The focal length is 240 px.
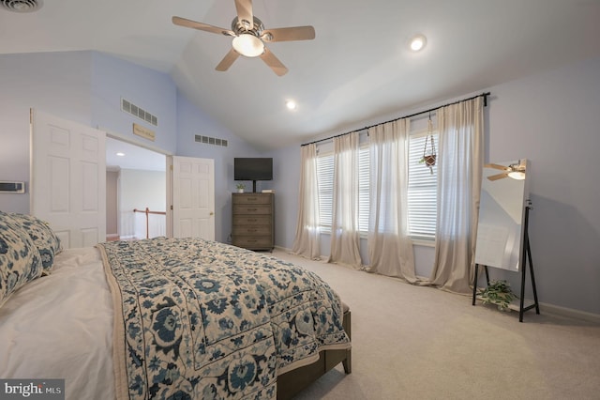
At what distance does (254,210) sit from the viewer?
17.8ft

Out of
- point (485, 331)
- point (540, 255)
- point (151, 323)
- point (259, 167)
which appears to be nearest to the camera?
point (151, 323)

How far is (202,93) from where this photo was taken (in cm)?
471

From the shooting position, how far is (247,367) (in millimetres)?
1000

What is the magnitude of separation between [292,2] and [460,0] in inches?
64.7

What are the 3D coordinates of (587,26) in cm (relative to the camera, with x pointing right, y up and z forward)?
(251, 151, 209)

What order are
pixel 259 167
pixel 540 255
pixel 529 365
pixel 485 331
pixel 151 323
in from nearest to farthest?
pixel 151 323
pixel 529 365
pixel 485 331
pixel 540 255
pixel 259 167

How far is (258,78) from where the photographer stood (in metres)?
3.79

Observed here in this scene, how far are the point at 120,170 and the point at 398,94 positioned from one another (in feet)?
29.0

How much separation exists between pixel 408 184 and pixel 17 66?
500cm

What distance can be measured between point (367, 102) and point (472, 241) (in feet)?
7.63

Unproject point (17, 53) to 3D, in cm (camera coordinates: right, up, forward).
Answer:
(-321, 165, 272)

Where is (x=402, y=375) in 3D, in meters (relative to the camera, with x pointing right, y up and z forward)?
(0.66, -1.13, 1.55)

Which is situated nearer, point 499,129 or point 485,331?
point 485,331

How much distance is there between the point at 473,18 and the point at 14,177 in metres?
5.15

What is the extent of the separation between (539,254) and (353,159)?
260 centimetres

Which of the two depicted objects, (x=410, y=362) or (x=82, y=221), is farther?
(x=82, y=221)

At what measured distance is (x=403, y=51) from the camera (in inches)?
108

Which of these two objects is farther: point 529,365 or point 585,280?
point 585,280

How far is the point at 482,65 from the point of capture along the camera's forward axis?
104 inches

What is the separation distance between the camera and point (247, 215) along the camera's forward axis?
5410 millimetres

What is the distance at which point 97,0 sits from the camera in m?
2.32

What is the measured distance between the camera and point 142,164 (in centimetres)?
788
